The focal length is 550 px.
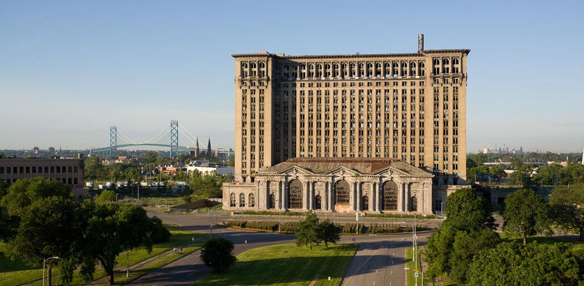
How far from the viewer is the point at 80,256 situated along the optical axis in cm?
7925

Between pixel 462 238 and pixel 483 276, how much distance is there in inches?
696

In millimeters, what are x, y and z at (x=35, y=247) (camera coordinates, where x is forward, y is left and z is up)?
(78688, 36345, -14862)

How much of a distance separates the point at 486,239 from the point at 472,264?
12654 mm

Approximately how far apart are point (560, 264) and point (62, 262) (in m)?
63.4

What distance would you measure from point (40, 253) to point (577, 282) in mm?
69353

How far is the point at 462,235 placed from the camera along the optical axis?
3145 inches

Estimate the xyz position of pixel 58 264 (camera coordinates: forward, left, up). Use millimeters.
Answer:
(79438, 33414, -17332)

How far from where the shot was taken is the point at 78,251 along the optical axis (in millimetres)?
79750

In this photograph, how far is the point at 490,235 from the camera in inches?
3081

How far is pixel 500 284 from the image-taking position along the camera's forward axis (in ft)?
191

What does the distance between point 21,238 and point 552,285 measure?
68082 millimetres

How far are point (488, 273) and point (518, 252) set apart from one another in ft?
15.6

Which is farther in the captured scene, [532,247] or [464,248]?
[464,248]

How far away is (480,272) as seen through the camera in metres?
61.8

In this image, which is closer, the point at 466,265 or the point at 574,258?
the point at 574,258

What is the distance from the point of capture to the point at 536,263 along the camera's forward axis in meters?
59.1

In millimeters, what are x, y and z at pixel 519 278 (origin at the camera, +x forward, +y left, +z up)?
(57844, -23703, -14128)

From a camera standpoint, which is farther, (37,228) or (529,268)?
(37,228)

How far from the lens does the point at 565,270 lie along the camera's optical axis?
5912 centimetres

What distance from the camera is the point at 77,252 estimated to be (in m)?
79.7
